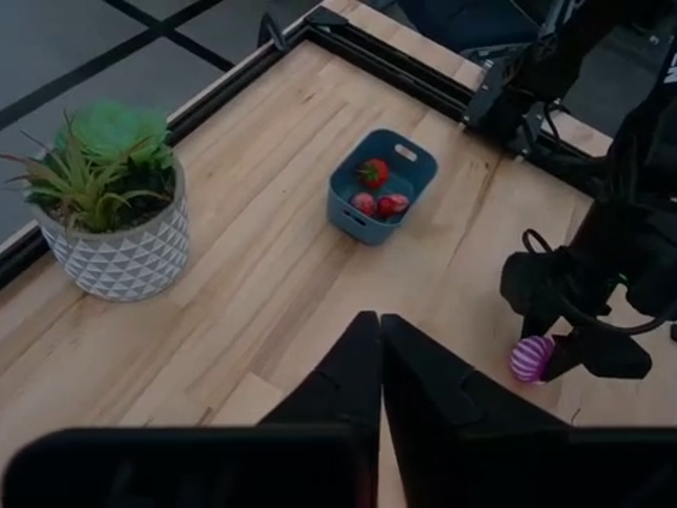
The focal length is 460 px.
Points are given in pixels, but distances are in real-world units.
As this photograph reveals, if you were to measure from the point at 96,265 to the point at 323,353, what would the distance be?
242 millimetres

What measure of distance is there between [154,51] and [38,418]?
1932mm

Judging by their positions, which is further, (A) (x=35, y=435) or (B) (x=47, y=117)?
(B) (x=47, y=117)

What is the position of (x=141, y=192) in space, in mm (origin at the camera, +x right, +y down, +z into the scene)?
(-167, -52, 386)

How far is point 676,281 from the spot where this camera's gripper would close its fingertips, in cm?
36.3

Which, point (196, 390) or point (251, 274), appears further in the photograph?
point (251, 274)

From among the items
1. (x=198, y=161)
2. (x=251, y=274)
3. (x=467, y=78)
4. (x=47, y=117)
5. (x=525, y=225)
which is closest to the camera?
(x=251, y=274)

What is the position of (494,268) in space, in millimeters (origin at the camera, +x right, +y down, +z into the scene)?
(212, 20, 621)

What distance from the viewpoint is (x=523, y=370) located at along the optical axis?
52.3 cm

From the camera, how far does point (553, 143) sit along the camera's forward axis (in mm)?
779

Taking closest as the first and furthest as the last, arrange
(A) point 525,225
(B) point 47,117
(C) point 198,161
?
1. (C) point 198,161
2. (A) point 525,225
3. (B) point 47,117

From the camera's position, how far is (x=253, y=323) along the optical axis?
0.498 m

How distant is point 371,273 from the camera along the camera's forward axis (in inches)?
22.42

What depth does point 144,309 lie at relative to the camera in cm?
47.6

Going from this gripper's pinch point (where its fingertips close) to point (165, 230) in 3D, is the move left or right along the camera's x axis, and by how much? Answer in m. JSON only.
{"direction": "left", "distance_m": 0.170}

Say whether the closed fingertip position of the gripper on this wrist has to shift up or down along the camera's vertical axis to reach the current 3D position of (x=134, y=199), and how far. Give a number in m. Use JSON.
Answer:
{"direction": "up", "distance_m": 0.067}

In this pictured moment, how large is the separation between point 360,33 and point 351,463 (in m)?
0.889

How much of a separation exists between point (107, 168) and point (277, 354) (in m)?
0.244

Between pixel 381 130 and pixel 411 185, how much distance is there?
88mm

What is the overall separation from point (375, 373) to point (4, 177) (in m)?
1.780

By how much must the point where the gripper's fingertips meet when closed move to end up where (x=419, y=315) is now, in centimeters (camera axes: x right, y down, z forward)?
(8.8, 5.4, 44.4)

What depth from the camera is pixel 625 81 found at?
2586mm

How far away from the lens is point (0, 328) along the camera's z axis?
0.432 metres

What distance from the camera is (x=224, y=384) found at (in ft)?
1.496

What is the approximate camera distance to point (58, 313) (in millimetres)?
452

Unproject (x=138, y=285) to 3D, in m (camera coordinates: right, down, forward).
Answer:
(-0.200, 0.032, 0.455)

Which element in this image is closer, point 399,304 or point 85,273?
point 85,273
